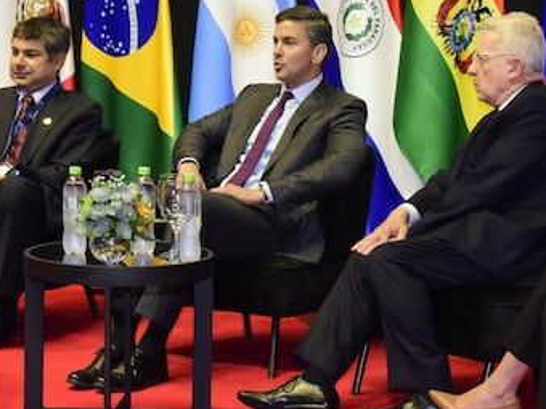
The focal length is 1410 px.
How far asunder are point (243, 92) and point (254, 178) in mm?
403

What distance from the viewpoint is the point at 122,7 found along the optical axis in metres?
5.88

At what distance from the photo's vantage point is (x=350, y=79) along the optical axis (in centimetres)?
532

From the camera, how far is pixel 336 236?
465 centimetres

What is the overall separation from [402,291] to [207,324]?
22.7 inches

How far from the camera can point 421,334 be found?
3.98 m

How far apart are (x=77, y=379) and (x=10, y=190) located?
831mm

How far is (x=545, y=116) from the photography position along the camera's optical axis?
13.3 feet

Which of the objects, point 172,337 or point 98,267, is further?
point 172,337

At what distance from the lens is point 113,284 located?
143 inches

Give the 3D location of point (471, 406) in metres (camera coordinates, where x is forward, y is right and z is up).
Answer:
(3.75, 0.53, -0.54)

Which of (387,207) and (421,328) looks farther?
(387,207)

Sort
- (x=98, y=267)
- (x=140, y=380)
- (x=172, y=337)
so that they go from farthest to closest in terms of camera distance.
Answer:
(x=172, y=337), (x=140, y=380), (x=98, y=267)

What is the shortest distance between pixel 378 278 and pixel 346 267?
0.14m

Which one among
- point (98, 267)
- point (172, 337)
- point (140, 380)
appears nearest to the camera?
point (98, 267)

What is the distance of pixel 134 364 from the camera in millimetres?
4402

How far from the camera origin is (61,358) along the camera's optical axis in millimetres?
4830

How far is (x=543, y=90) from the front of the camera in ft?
13.5

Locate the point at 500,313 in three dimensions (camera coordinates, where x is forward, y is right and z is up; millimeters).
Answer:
(3924, 632, -304)

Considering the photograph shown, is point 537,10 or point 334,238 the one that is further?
point 537,10

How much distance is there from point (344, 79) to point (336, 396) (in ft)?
5.26

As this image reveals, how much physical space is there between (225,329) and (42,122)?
1.06m

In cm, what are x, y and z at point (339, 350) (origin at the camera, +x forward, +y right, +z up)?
(407, 19, -42)
